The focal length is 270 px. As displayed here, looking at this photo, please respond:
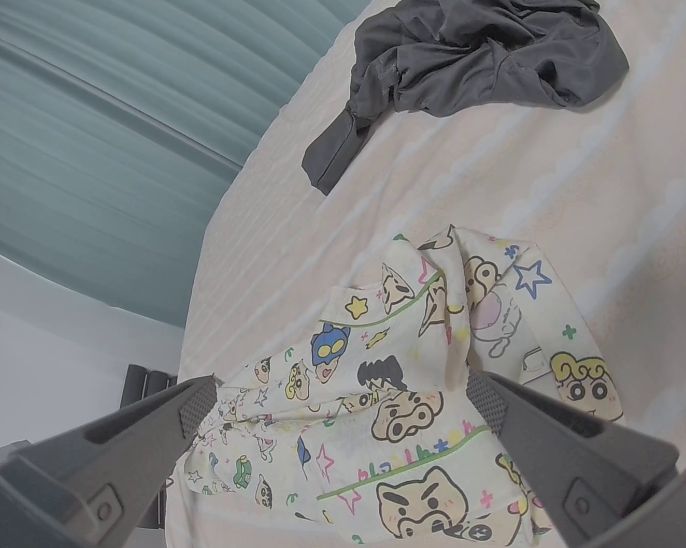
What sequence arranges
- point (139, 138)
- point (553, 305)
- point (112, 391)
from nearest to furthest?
1. point (553, 305)
2. point (139, 138)
3. point (112, 391)

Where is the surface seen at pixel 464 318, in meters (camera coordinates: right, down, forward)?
(0.075, 0.028, 0.157)

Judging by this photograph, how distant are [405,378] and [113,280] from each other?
2.45m

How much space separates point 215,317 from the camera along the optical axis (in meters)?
0.65

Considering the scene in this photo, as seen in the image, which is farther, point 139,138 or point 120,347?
point 120,347

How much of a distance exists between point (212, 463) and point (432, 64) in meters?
0.63

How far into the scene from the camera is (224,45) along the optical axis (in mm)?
952

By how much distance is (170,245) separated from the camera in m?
1.72

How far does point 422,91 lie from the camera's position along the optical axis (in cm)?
25.3

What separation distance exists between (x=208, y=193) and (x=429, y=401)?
172.4 centimetres

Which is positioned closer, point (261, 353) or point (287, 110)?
point (261, 353)

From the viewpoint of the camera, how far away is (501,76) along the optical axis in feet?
0.58

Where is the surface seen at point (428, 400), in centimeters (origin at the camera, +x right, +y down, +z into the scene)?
(5.3, 7.9, 15.6)

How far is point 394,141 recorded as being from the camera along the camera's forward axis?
1.018ft

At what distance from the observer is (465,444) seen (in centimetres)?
12.2

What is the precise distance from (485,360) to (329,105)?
2.039 ft

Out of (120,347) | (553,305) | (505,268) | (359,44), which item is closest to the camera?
(553,305)

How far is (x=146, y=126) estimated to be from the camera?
1109 millimetres

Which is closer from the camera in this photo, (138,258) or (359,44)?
(359,44)

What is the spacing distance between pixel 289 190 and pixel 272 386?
39.3cm

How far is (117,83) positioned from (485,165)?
169.9 centimetres

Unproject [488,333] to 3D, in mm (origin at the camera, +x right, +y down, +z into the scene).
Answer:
(93, 39, 159)

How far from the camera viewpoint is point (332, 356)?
0.25 meters
